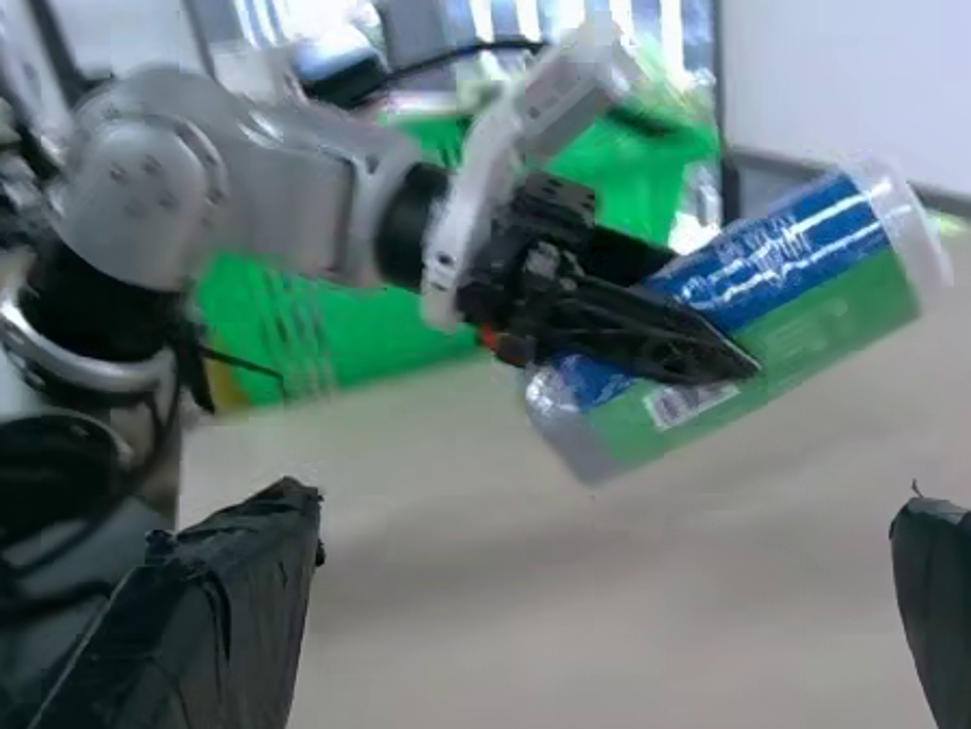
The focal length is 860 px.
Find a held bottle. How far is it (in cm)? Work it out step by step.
Pixel: (745, 310)
Endpoints: (692, 253), (774, 398)
Size in pixels = √((774 − 692)² + (398 − 253)²) = 167 px
Real size ≈ 6.3 cm
Depth = focal length × real size / size in pixels = 860 × 6.3 / 167 = 32.4 cm
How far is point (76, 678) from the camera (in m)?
0.060
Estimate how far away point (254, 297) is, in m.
0.599
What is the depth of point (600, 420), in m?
0.326
